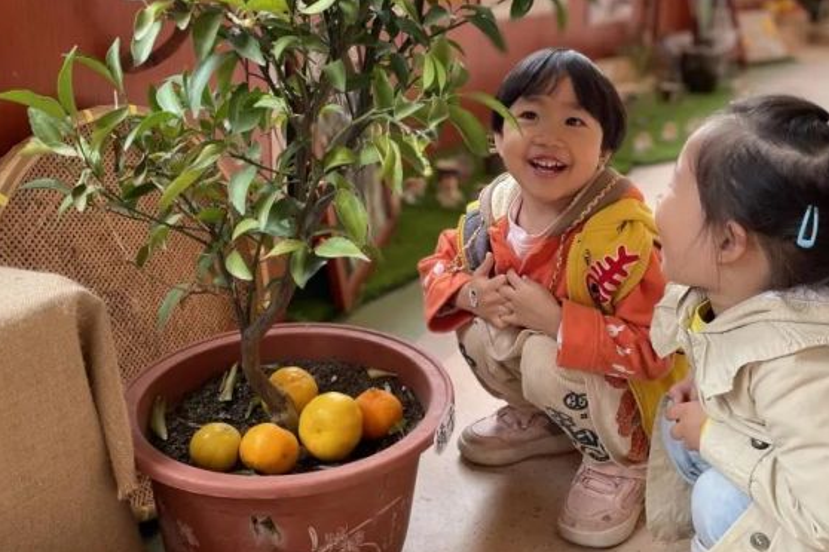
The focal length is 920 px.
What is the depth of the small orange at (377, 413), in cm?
119.7
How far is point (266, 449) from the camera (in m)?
1.10
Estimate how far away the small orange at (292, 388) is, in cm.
124.4
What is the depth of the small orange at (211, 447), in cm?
111.2
